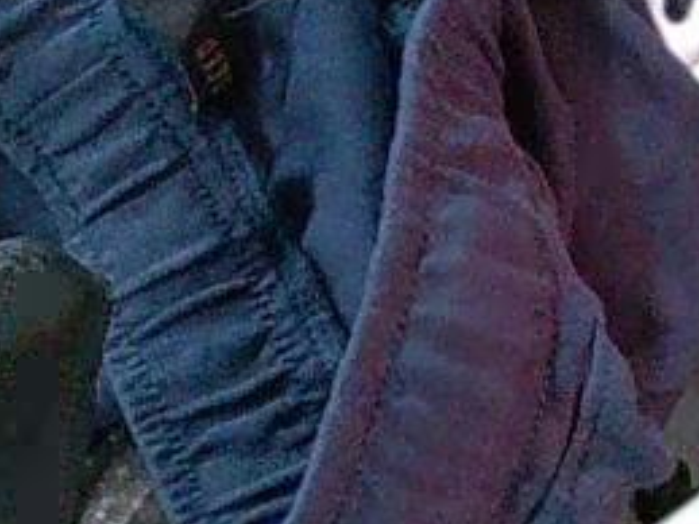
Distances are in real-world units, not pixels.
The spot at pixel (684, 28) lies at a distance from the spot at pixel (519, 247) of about 10 cm.
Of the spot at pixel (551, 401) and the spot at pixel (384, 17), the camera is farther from the spot at pixel (384, 17).
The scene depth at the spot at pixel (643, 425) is 17 cm.
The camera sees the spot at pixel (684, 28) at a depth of 23 cm.
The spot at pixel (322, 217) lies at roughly 20 cm from the camera.
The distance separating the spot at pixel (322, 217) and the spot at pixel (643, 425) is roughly 7 cm.
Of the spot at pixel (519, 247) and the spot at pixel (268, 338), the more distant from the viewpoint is the spot at pixel (268, 338).
